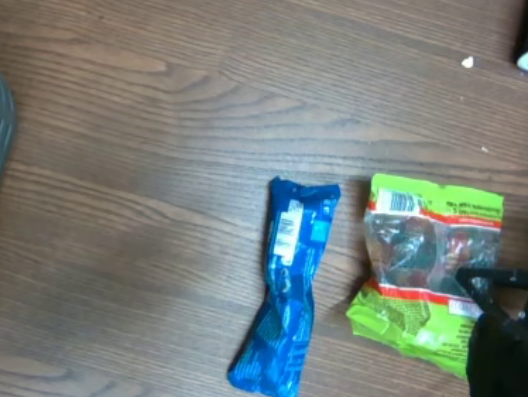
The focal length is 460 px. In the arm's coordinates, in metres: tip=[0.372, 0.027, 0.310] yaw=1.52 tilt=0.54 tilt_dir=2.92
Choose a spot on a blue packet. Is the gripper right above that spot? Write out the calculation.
Blue packet: pixel (264, 372)
Where the gripper would land: (183, 239)
Error right in the picture ≈ 0.069 m
Error up in the picture ≈ -0.109 m
Picture right, in the arm's axes = (cos(yaw), sin(yaw)) = (cos(1.52), sin(1.52)) = (0.051, 0.999)
Picture up, in the arm's axes = (-sin(yaw), cos(yaw)) = (-0.999, 0.051)
Move = error right * picture right + error up * picture up = 0.069 * (0.051, 0.999) + (-0.109) * (-0.999, 0.051) = (0.112, 0.063) m
Target = tip + move = (0.372, 0.027) + (0.112, 0.063) = (0.484, 0.090) m
Length of the move = sqrt(0.112^2 + 0.063^2) = 0.129 m
Lined up (within 0.02 m)? 0.129 >= 0.02, so no
